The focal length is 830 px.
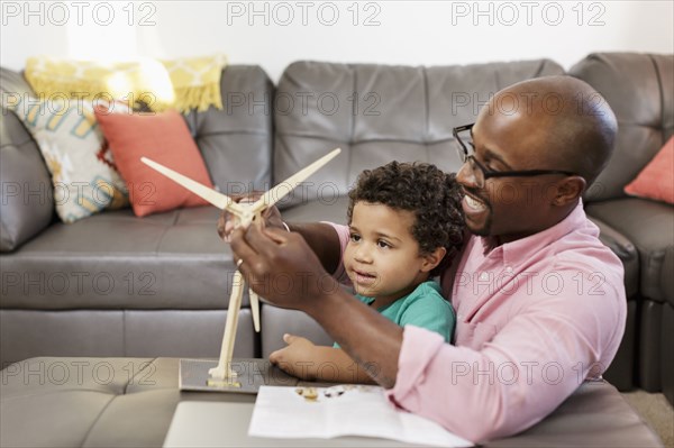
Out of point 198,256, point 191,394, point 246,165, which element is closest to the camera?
point 191,394

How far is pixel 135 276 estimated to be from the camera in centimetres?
236

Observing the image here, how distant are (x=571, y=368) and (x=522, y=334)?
0.08 metres

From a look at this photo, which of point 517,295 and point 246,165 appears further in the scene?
point 246,165

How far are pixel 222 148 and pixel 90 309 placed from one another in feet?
2.85

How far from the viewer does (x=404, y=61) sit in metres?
3.36

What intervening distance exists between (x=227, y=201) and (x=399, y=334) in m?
0.29

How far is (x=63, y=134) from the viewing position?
269 cm

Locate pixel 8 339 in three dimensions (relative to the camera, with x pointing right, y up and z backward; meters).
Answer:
(-0.95, -0.33, -2.39)

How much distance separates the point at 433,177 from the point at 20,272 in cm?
140

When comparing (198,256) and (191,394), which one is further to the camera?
(198,256)

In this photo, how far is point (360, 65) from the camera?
10.4 ft

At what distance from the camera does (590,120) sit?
45.3 inches

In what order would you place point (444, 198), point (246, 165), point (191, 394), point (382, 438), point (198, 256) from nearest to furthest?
point (382, 438)
point (191, 394)
point (444, 198)
point (198, 256)
point (246, 165)

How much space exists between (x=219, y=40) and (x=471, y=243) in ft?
6.91

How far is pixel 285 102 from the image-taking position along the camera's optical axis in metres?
3.08

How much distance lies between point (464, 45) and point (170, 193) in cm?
137

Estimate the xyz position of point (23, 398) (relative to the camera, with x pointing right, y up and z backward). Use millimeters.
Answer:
(-459, -254, -1214)

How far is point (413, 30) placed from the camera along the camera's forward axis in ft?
10.9

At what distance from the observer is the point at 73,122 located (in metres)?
2.73

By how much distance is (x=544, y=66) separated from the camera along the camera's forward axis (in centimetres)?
312

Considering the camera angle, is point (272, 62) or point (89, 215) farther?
point (272, 62)

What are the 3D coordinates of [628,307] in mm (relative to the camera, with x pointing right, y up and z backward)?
(846, -241, -2410)
